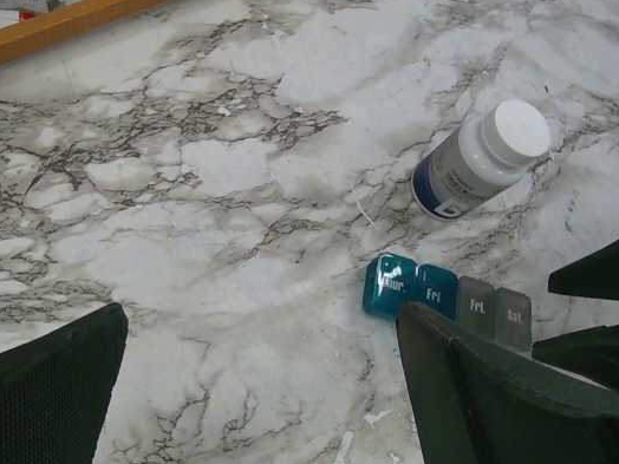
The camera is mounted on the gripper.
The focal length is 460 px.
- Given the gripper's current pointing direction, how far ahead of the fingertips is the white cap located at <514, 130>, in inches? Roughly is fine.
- Around 6 in to go.
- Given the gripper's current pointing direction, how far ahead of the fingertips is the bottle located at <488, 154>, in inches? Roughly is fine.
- Around 5 in to go.
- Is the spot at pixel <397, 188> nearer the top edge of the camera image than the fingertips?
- Yep.
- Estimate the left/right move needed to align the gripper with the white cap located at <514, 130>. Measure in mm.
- 140 mm to the right, approximately.
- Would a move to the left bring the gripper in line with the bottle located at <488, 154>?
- nope
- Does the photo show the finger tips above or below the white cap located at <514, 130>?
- The finger tips appear below the white cap located at <514, 130> in the photo.
